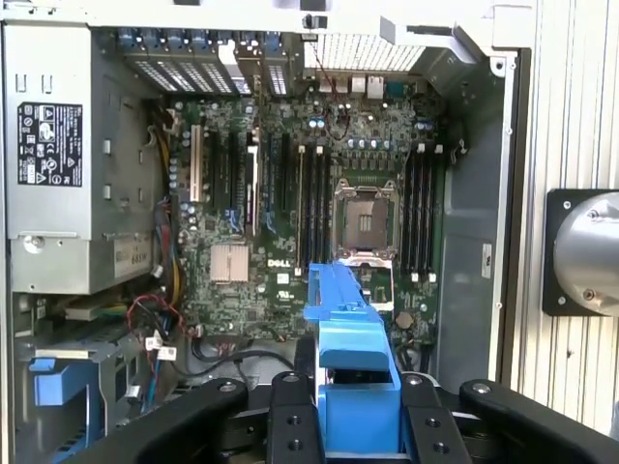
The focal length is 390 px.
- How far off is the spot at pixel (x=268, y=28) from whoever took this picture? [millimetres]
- Roughly 292mm
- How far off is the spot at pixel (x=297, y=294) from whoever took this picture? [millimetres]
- Roughly 460mm
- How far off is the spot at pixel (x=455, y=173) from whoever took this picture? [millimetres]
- Roughly 437mm
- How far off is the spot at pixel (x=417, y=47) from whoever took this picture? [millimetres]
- Roughly 341mm
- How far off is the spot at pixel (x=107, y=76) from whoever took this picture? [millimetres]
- Roughly 320mm
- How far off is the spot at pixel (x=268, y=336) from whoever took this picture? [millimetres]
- Roughly 465mm
